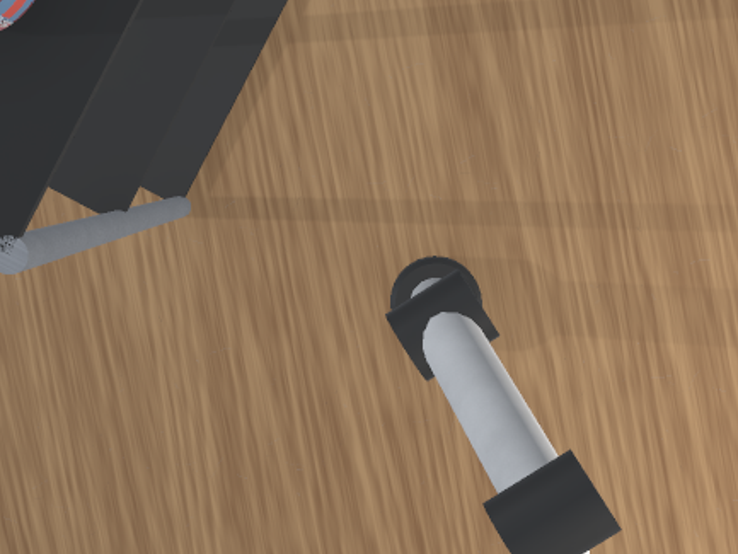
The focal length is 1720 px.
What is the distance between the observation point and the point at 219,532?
1442 millimetres

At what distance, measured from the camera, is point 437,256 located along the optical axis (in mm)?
1413

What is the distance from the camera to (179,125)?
1.407 meters

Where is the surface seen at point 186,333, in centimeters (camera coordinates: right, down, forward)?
(-15.2, 4.7, 143.0)

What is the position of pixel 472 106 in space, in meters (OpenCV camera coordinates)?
(0.085, -0.140, 1.413)

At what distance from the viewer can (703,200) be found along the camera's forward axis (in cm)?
141.7

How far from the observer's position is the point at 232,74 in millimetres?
1404

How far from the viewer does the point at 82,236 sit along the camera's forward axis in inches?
36.18

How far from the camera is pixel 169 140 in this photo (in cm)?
140.8

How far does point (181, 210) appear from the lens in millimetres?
1356

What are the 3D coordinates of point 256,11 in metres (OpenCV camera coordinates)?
(-0.092, -0.217, 1.399)

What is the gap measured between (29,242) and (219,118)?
62.7 centimetres

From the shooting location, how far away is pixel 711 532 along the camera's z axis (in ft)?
4.715
